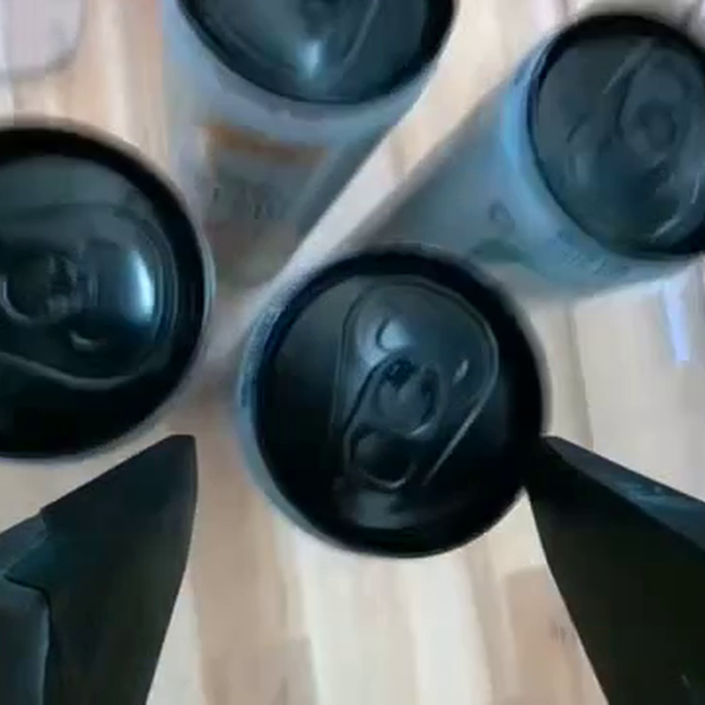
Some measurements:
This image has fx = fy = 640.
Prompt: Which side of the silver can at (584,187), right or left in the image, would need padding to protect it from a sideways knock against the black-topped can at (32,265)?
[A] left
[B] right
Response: [A]

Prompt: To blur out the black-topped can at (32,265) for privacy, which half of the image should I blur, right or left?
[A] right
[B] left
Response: [B]

